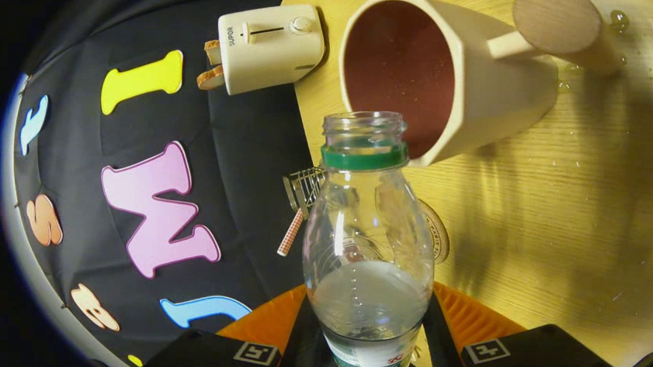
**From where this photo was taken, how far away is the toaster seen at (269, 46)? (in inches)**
12.5in

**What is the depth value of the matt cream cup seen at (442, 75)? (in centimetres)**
14.0cm

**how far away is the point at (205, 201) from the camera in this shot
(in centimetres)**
61.9cm

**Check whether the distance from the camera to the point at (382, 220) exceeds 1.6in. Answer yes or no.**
Yes

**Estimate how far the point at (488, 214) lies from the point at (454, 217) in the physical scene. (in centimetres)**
4.4cm

